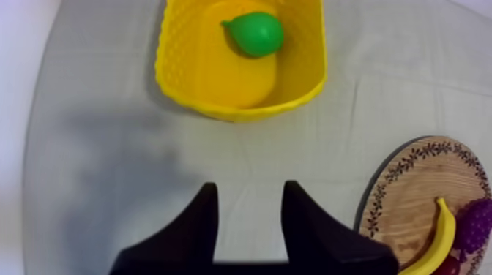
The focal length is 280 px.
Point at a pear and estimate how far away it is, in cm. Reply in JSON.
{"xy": [255, 33], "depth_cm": 36.4}
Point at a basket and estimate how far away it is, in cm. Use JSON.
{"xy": [220, 110], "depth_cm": 28.8}
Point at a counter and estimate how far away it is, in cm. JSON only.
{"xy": [381, 88], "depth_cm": 42.3}
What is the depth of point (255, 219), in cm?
39.3
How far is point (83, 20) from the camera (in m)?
0.415
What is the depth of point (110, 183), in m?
0.389
